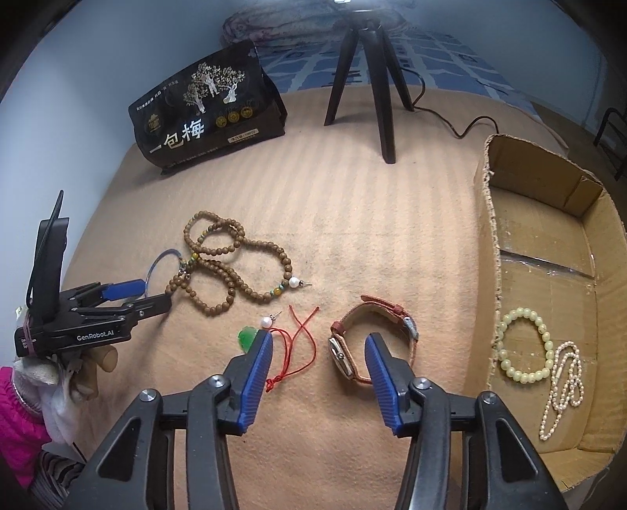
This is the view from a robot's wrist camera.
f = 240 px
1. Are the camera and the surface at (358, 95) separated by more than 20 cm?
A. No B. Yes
B. Yes
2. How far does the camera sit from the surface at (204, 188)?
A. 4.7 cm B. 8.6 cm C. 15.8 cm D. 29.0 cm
D. 29.0 cm
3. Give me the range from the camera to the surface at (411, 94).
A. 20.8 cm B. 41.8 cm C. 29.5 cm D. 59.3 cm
C. 29.5 cm
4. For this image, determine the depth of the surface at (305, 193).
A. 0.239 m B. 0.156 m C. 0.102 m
A. 0.239 m
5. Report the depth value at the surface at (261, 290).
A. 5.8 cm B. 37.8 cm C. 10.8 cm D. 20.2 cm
D. 20.2 cm
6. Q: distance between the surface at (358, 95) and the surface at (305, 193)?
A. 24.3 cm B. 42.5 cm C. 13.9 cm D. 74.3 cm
A. 24.3 cm
